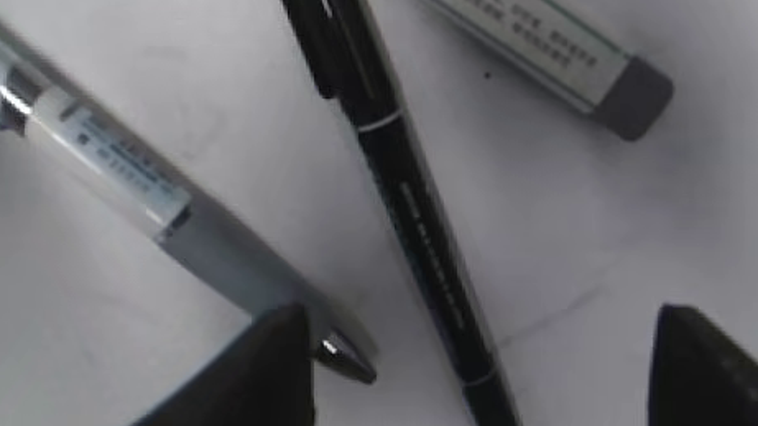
Question: To set a sponge in the opposite half of the image from the grey-ended eraser, should the robot put it in the right or left half?
Options: left | right
Answer: left

Question: If the black pen at x=387, y=153 were nudged slightly to the right in the image, would the gap between it and the silver-grey pen at x=134, y=194 in the photo shrink?
Options: no | yes
Answer: no

Question: If the robot shifts sideways to the camera's right, does it go away from or toward the grey-ended eraser?
Options: toward | away from
Answer: toward

Question: If the black pen at x=387, y=153 were knocked directly away from the silver-grey pen at x=134, y=194, would it slide toward the right or left edge of the picture?
Options: right | left
Answer: right

